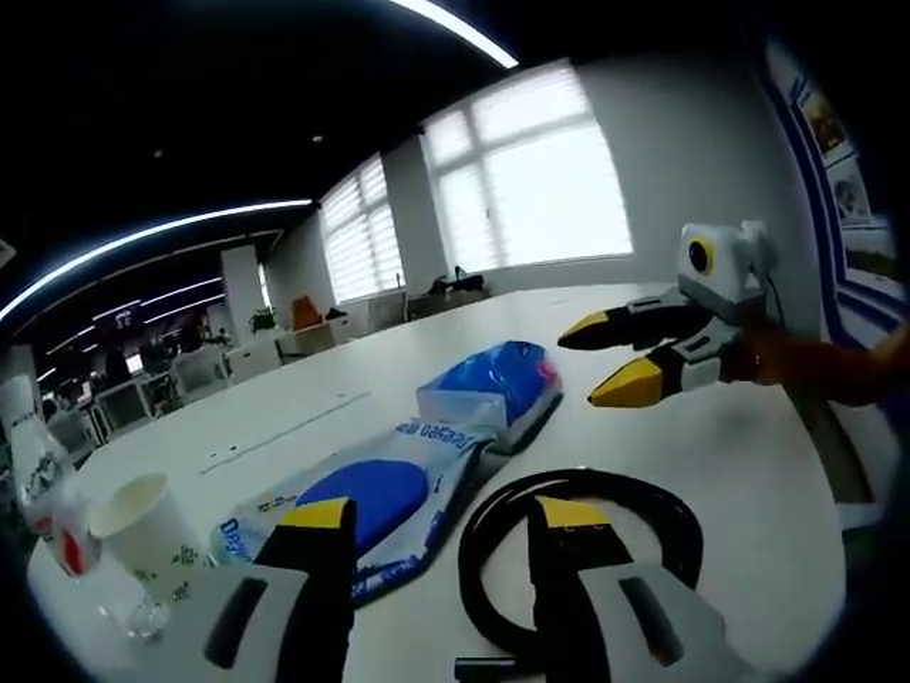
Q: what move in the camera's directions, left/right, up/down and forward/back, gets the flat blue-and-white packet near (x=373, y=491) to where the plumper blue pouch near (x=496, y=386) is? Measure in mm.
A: right: 94, then up: 73, then forward: 51
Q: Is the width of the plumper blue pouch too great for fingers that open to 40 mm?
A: yep
